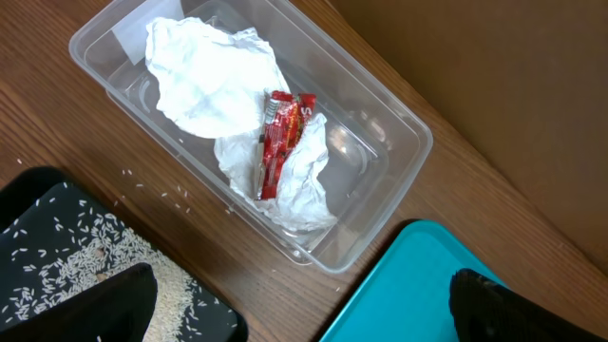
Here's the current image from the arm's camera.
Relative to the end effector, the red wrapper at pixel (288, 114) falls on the left.
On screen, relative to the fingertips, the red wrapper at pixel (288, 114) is higher.
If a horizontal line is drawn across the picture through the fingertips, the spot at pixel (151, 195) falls above it.
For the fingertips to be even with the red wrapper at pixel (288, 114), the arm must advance 11.2 in.
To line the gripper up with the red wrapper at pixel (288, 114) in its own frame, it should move 0.8 in left and 1.1 in down.
